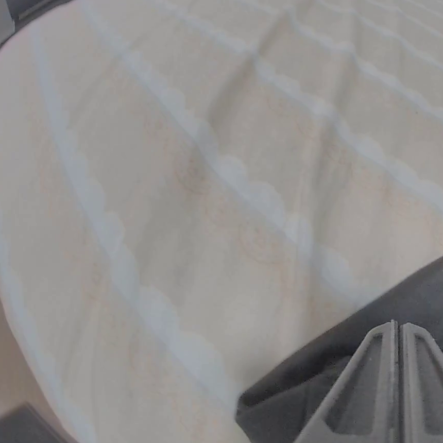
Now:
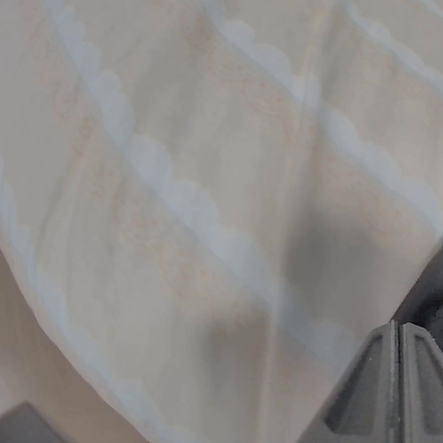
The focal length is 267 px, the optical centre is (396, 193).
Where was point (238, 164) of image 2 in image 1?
[238, 316]
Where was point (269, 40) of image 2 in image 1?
[261, 177]
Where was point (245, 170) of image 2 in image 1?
[246, 322]
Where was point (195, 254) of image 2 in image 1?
[207, 403]
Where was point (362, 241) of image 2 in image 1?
hidden
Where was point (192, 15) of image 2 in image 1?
[186, 151]
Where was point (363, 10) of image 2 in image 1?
[354, 125]
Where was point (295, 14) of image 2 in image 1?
[285, 143]
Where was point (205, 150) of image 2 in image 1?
[207, 303]
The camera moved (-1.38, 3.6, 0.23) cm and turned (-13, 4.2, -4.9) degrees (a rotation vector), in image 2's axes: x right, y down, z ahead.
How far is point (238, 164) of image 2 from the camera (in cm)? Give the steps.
Same point in image 1: (238, 316)
Lens distortion: too large to triangulate
Depth ≈ 10.0 cm
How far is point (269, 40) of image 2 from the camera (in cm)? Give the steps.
Same point in image 1: (261, 177)
Lens distortion: too large to triangulate
Depth ≈ 12.3 cm
